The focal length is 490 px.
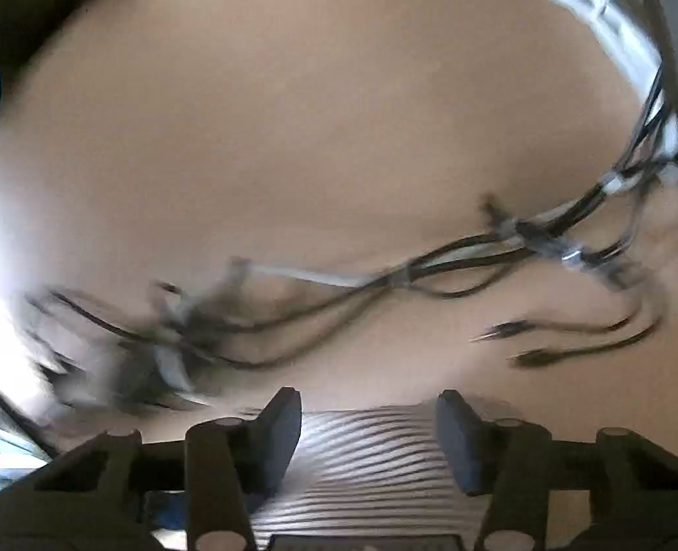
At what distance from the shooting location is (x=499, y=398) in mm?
230

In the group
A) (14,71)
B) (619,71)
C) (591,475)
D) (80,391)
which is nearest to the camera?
(591,475)

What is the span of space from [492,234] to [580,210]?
0.198 ft

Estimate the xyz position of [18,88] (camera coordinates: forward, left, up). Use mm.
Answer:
(302, 251, 146)

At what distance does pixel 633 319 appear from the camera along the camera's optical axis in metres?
0.215

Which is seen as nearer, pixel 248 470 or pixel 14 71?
pixel 248 470

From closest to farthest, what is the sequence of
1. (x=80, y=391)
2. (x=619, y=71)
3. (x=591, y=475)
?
(x=591, y=475), (x=619, y=71), (x=80, y=391)

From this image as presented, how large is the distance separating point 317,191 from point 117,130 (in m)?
0.154

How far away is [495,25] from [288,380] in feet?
0.845

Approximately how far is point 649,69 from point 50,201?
1.480 feet

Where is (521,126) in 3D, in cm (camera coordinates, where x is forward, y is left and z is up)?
(27.0, -10.8, 9.0)

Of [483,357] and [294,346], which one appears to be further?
[294,346]

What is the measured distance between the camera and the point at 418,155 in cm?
29.5

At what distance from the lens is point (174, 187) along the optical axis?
0.340 meters

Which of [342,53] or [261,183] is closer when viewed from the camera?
[342,53]

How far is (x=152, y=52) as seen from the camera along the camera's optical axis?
275 mm

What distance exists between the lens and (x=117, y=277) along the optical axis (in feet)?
1.361

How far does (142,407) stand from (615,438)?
0.406 m

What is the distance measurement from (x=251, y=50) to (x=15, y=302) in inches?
16.58

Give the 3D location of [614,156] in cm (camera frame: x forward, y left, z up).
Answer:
(26.3, -16.9, 7.5)

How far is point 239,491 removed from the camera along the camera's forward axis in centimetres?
7.0

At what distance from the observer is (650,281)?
0.222 meters

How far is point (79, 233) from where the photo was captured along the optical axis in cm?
39.1
